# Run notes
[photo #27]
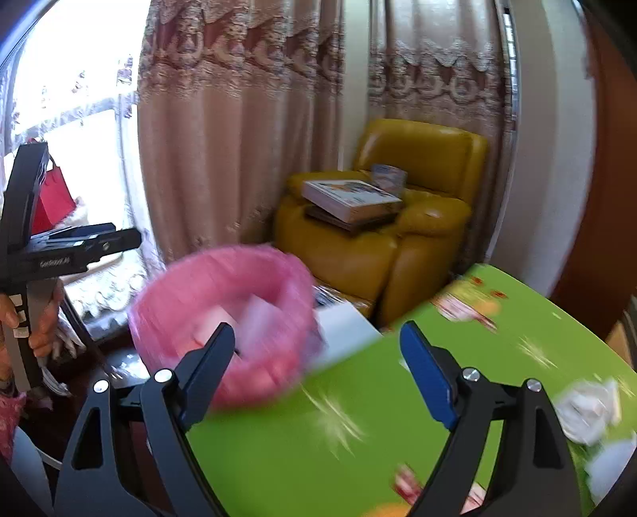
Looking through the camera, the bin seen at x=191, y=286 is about 36.2 cm away.
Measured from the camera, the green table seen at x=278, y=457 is 15.8 cm away.
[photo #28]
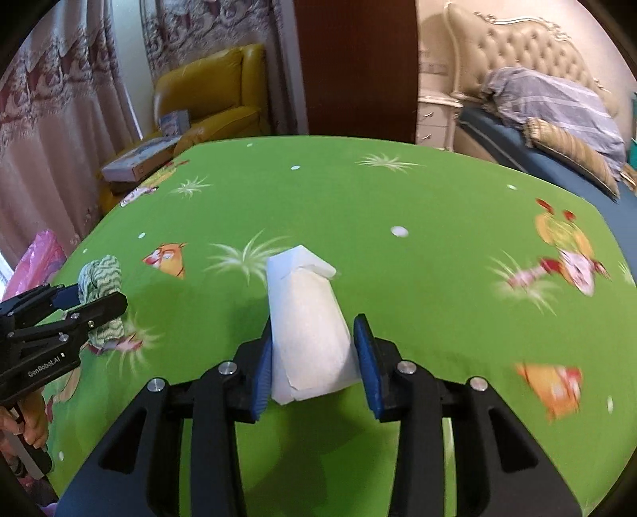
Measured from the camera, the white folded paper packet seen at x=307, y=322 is 9.5 cm away.
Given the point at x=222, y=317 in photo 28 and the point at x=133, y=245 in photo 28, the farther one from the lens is the point at x=133, y=245 in photo 28.
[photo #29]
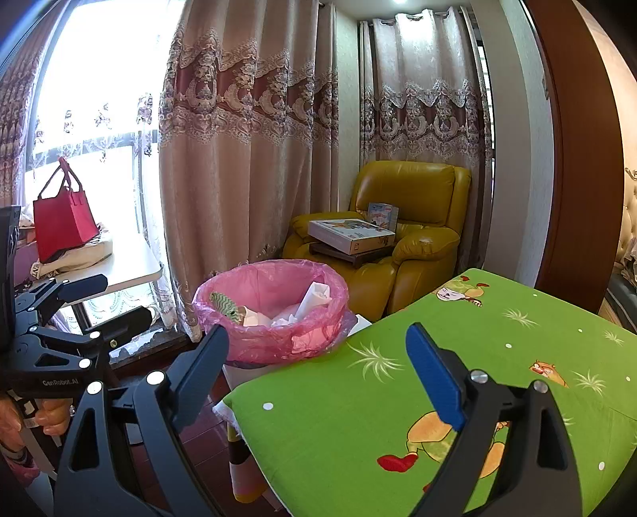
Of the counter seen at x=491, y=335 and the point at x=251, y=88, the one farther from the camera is the point at x=251, y=88.
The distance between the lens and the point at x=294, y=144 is 143.1 cm.
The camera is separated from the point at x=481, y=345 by 27.4 cm.
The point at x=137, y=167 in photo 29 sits 90.7 cm from the camera.
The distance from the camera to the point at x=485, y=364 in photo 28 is 10.8 cm.
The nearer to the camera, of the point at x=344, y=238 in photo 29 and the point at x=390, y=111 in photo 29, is the point at x=344, y=238 in photo 29.
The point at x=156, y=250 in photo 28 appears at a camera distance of 21.3 cm.
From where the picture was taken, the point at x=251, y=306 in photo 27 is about 39.3 cm away.
